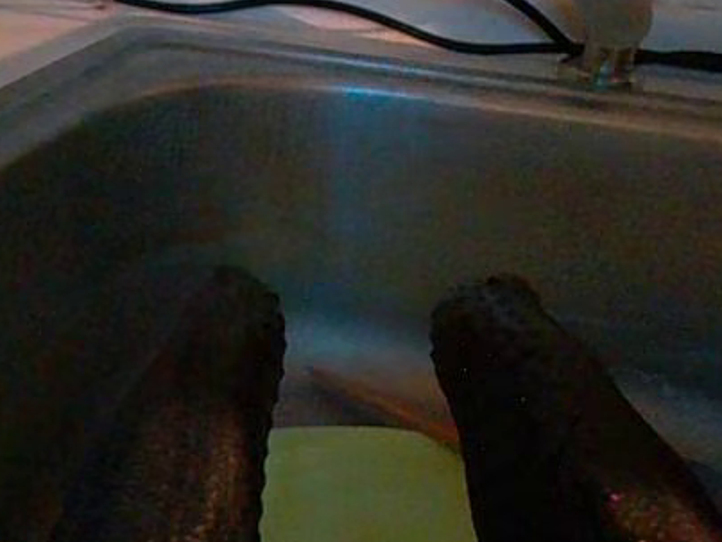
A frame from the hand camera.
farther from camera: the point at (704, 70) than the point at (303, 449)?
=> Yep
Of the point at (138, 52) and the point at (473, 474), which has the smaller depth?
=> The point at (473, 474) is nearer.
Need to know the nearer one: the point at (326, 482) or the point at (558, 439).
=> The closer one is the point at (558, 439).
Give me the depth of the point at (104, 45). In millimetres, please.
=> Depth: 346 mm.
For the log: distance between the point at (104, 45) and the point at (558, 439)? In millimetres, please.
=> It's about 338 mm.
